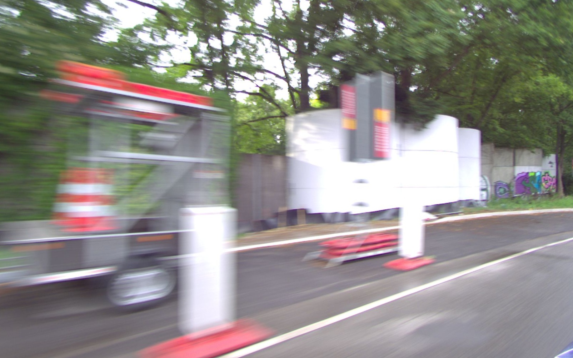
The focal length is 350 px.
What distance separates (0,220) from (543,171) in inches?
1655

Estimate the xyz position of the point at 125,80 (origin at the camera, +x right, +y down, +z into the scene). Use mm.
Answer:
(-1844, -1083, 4040)

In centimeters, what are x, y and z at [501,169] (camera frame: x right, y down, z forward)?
(1731, -72, 2883)

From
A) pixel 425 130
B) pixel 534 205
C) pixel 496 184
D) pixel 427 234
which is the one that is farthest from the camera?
pixel 496 184

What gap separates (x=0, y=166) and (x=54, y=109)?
4577mm

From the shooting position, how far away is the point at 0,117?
789 centimetres

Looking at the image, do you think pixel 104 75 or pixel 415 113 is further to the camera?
pixel 415 113

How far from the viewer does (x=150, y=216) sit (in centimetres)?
596

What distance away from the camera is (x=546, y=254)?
7.45 meters

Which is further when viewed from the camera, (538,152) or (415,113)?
(538,152)

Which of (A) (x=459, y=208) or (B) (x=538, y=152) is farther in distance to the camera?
(B) (x=538, y=152)

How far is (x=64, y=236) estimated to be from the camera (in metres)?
3.77

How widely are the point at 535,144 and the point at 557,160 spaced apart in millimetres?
6121

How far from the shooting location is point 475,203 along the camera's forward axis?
58.7 ft

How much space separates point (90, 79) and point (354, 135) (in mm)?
5121

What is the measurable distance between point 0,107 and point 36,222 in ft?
17.2

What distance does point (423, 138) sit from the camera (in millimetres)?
15019

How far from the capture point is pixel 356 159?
7.44 metres

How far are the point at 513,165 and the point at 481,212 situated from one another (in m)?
17.2

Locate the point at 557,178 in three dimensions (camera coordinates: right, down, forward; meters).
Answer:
(26.93, -0.03, 35.74)

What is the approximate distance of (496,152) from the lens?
2542 cm

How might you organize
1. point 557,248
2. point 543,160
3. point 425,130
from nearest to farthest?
1. point 557,248
2. point 425,130
3. point 543,160

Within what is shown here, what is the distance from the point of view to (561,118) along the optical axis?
25968mm
